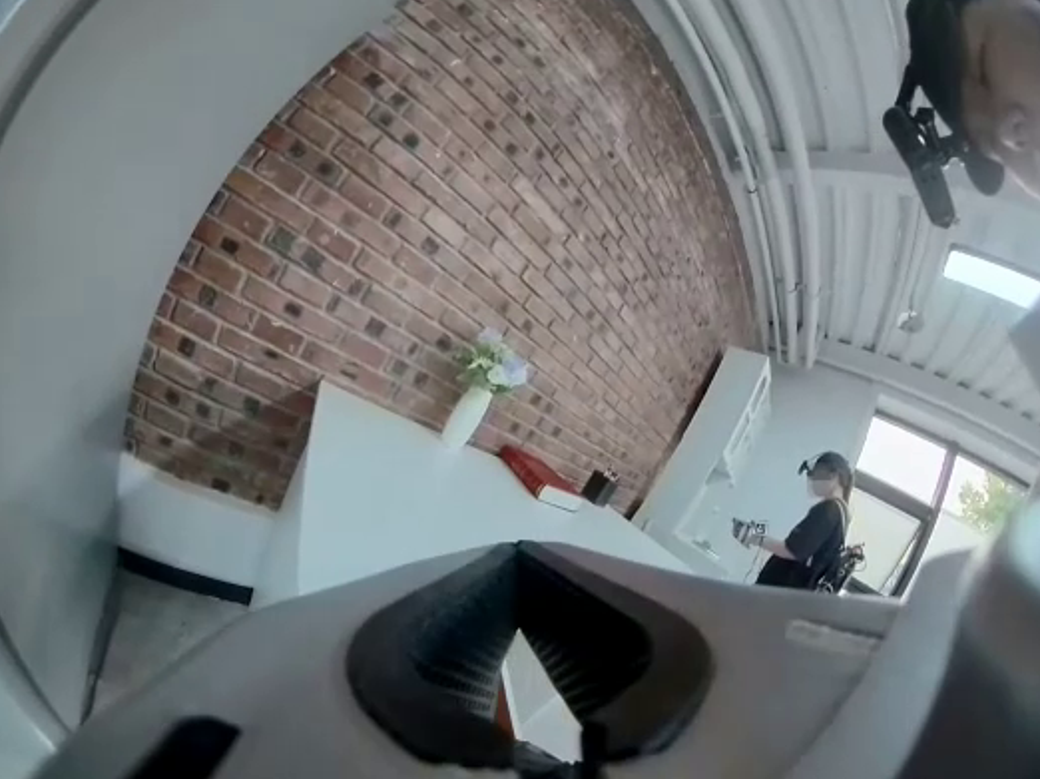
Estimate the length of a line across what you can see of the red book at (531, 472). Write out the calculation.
Physical span ~ 30.5 cm
Endpoints: (502, 448), (575, 509)
Apparent span = sqrt((575 - 502)**2 + (509 - 448)**2) = 95 px
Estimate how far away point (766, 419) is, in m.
1.970
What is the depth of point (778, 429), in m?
2.185
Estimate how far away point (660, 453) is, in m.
1.705
